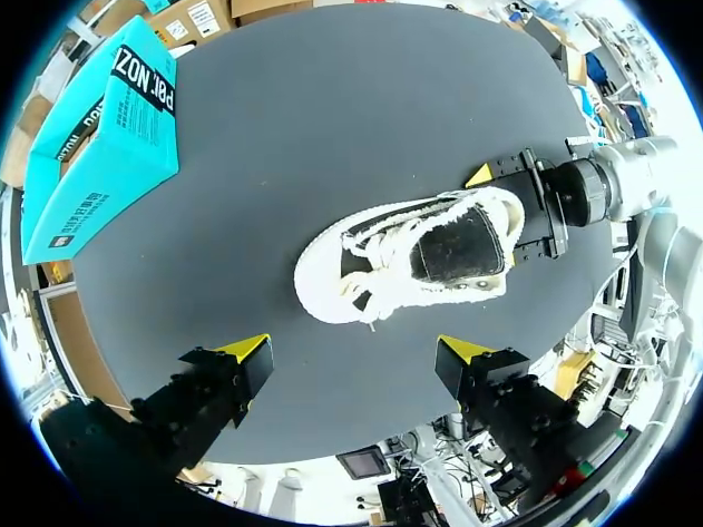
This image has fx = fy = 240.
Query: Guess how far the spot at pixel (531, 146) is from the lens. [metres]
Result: ~0.259 metres
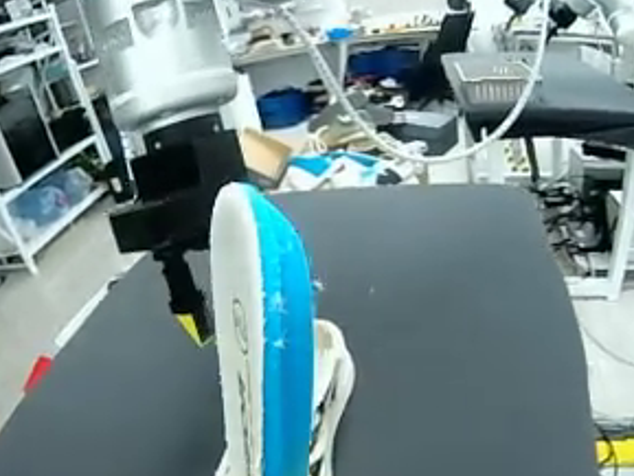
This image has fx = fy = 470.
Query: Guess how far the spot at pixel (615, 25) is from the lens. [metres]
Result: ~1.118 metres
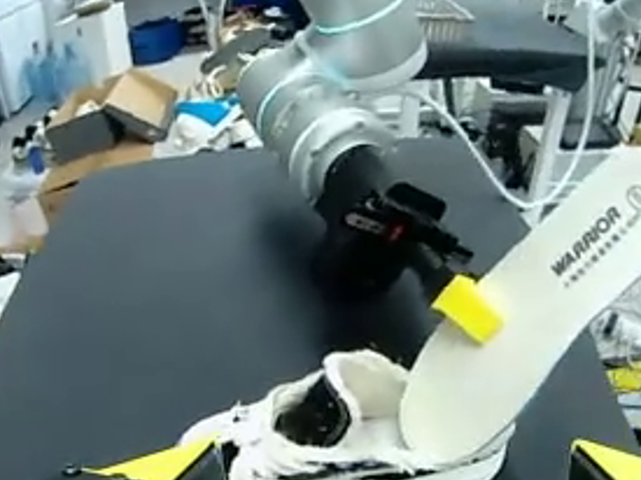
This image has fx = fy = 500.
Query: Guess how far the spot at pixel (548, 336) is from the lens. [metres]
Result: ~0.249 metres
